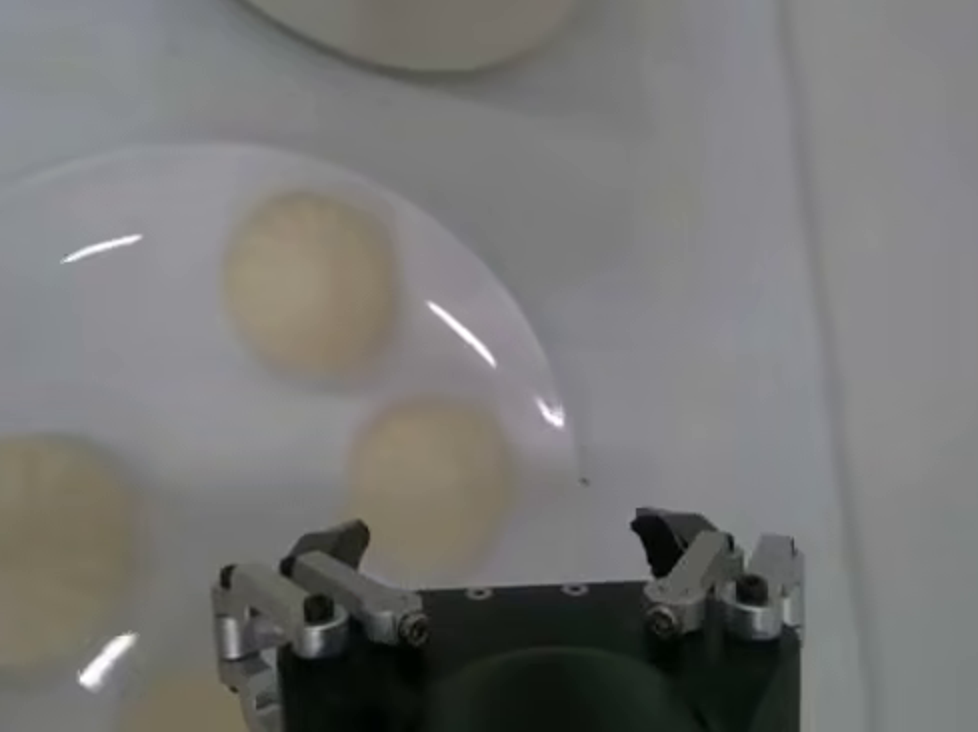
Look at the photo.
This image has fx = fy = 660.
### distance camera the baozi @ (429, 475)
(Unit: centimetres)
33.1 centimetres.

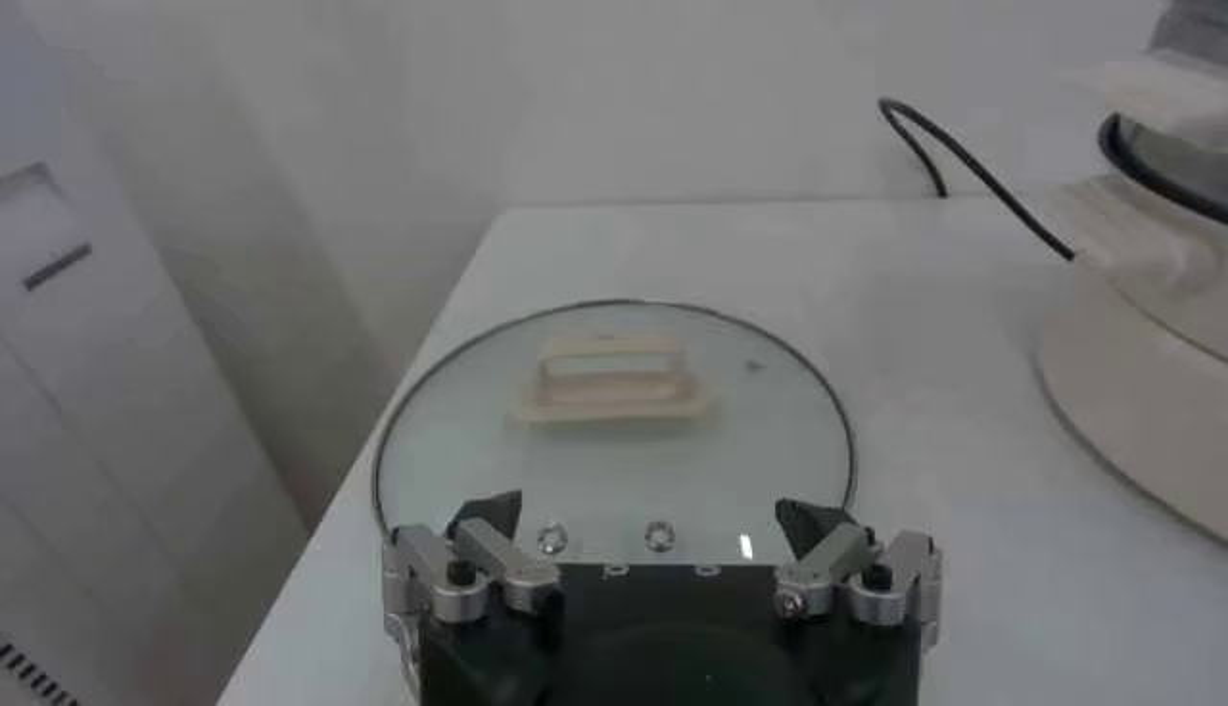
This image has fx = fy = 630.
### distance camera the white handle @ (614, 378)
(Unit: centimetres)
36.2 centimetres.

